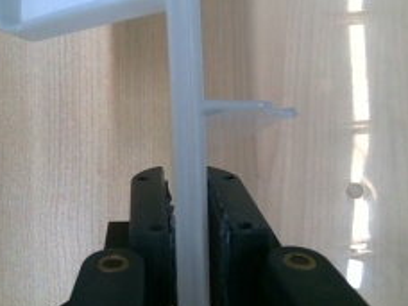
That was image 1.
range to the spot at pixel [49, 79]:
160 millimeters
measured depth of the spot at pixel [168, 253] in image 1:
72 millimeters
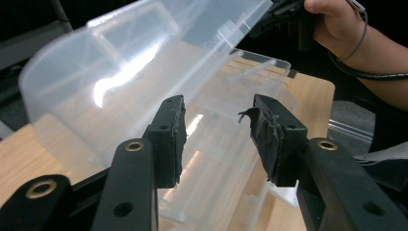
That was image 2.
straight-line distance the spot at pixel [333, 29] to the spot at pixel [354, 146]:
1163 millimeters
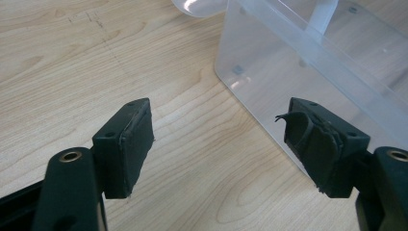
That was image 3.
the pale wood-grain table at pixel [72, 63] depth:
211 millimeters
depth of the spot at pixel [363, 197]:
68 millimeters
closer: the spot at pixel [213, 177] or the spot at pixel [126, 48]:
The spot at pixel [213, 177]
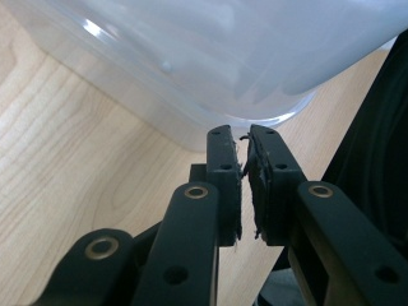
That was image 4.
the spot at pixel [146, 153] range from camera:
213 millimeters
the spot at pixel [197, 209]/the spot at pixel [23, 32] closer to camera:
The spot at pixel [197, 209]
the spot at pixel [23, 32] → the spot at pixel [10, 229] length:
141 millimeters
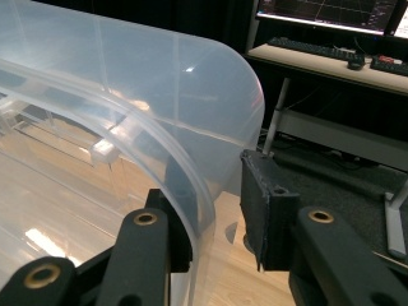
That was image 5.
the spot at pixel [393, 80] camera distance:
1045 millimeters
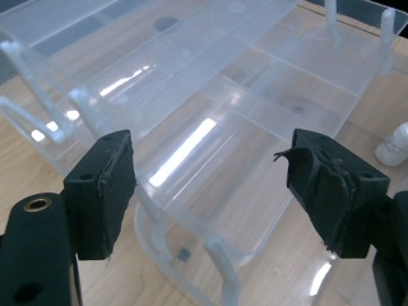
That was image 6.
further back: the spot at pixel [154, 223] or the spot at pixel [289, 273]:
The spot at pixel [289, 273]
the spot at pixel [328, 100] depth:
407 millimeters
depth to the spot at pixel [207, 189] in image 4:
78 millimeters
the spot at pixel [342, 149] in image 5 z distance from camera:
1592 millimeters
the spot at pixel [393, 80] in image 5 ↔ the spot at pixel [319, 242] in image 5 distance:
1228 millimeters
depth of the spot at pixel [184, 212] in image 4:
69 millimeters
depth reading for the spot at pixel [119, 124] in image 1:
161 millimeters
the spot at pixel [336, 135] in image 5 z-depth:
1574 millimeters
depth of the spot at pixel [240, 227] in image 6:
293 millimeters
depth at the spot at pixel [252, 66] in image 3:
177 millimeters
